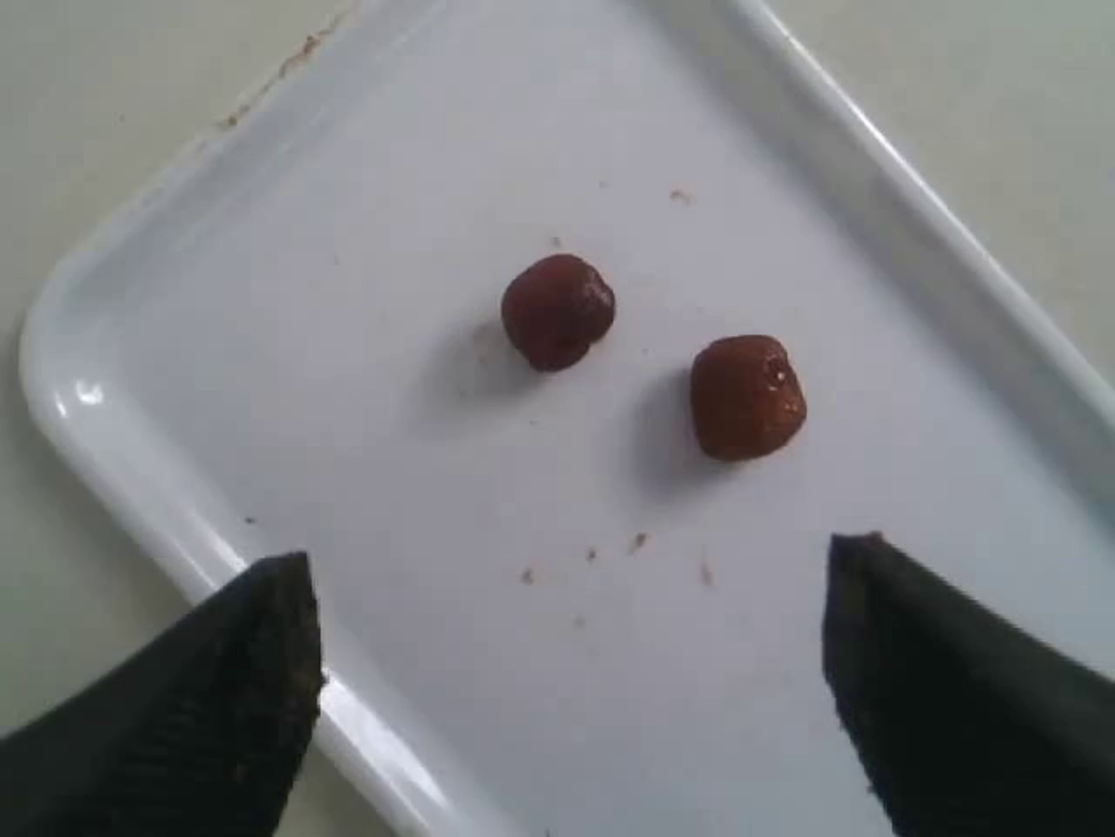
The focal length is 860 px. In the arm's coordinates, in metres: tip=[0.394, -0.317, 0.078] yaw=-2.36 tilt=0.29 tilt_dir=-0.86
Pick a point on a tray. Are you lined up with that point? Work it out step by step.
Tray: at (269, 365)
Spot straight below the gripper: (551, 480)
Error right in the picture: about -0.072 m
Error up in the picture: about 0.029 m
Picture right, in the arm's axes = (cos(yaw), sin(yaw)) = (cos(-2.36), sin(-2.36)) = (-0.710, -0.704)
Picture up, in the arm's axes = (-sin(yaw), cos(yaw)) = (0.704, -0.710)
Move = error right * picture right + error up * picture up = -0.072 * (-0.710, -0.704) + 0.029 * (0.704, -0.710) = (0.072, 0.030) m
Goal = tip + move = (0.394, -0.317) + (0.072, 0.030) = (0.466, -0.287) m
Length of the move = sqrt(0.072^2 + 0.030^2) = 0.078 m
Lined up (within 0.02 m)? 0.078 >= 0.02, so no
